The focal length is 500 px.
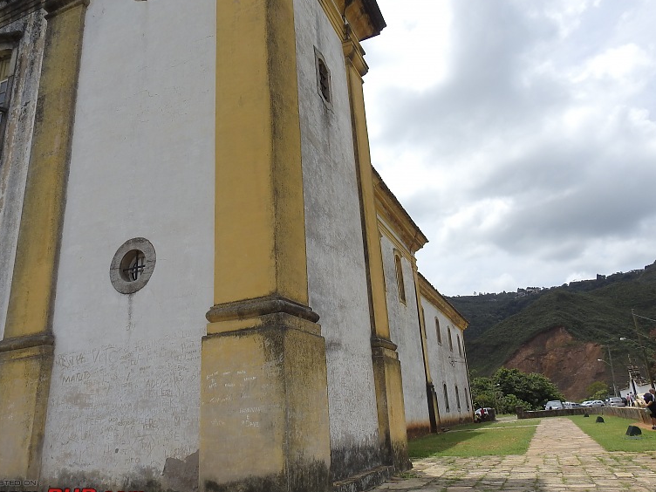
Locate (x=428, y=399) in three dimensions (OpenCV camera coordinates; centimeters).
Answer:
(341, 518, 1681)

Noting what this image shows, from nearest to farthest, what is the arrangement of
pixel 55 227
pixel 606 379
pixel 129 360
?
pixel 129 360, pixel 55 227, pixel 606 379

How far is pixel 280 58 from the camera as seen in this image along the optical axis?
6.35 meters

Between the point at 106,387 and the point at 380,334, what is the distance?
4.07 metres

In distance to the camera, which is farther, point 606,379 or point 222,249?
point 606,379

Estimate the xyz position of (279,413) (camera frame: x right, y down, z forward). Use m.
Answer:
(-0.46, 1.57, 4.68)

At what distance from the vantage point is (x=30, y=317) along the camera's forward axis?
6716 mm

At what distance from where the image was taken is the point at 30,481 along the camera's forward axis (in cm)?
590

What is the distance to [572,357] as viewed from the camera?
216ft

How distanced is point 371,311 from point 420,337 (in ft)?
32.8

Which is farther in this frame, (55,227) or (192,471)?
(55,227)

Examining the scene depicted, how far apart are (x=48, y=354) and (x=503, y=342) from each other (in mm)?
74506

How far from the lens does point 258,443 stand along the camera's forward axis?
466cm

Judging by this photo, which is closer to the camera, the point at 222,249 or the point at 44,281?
the point at 222,249

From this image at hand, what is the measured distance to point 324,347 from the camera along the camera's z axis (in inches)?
230

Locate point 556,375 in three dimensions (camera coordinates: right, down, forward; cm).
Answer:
(3035, 1717, 6576)

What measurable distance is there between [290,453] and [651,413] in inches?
530

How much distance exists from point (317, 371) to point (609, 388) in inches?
2530

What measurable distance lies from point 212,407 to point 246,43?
4407 mm

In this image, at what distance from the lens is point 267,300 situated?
16.8ft

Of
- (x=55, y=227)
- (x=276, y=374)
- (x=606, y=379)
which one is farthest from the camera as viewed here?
(x=606, y=379)

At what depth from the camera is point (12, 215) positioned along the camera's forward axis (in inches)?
301

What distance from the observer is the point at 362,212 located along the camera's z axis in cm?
855
